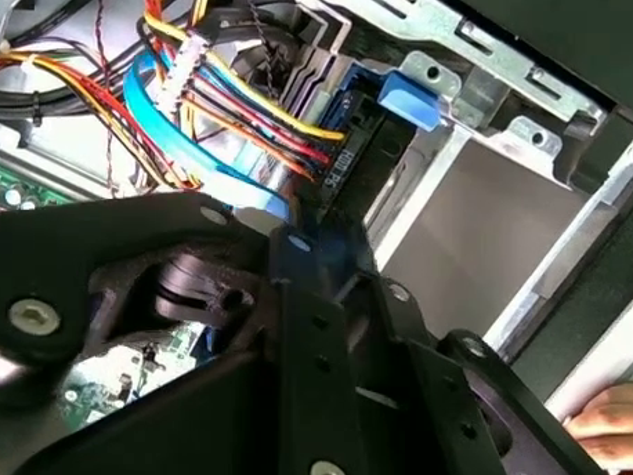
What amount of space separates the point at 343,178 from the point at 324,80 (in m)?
0.041

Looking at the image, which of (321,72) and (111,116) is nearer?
(321,72)

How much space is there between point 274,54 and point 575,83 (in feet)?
0.505

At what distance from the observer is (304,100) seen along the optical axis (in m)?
0.198

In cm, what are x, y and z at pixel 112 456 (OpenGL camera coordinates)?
(-2.4, -2.6, -6.3)

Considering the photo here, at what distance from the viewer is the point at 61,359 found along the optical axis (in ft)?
0.213

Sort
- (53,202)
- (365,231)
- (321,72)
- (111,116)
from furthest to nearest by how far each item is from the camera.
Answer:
(53,202) > (111,116) > (321,72) > (365,231)

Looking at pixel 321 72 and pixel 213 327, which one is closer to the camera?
pixel 213 327

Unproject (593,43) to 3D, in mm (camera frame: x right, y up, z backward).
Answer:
(67, 47, -138)

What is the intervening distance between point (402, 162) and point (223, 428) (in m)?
0.110

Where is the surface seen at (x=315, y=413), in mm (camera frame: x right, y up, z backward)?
(0, -24, -74)

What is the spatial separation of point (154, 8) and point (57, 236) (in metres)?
0.078

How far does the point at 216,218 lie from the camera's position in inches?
4.42

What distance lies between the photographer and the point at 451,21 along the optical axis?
0.135 m

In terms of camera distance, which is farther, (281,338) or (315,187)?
(315,187)

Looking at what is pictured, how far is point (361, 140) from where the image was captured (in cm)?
15.4

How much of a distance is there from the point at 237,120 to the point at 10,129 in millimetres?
195

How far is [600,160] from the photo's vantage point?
153mm

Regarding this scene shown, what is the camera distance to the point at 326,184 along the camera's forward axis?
155 mm

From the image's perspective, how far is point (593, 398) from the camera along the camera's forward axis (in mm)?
404

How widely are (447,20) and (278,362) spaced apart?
96 millimetres

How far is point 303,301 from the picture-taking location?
9.8cm

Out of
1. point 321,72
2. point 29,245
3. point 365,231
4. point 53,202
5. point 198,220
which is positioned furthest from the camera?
point 53,202
